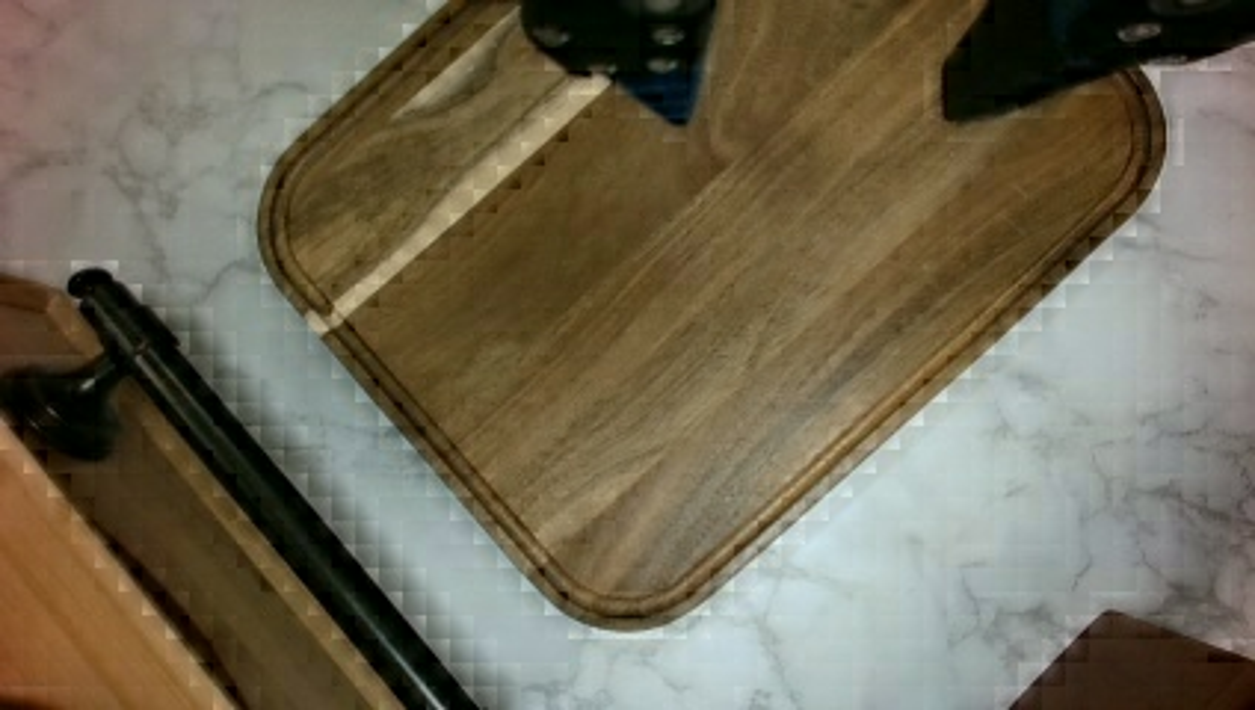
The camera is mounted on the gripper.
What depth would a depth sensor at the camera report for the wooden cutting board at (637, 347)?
44.9 cm
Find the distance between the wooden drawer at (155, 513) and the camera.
39.9 cm
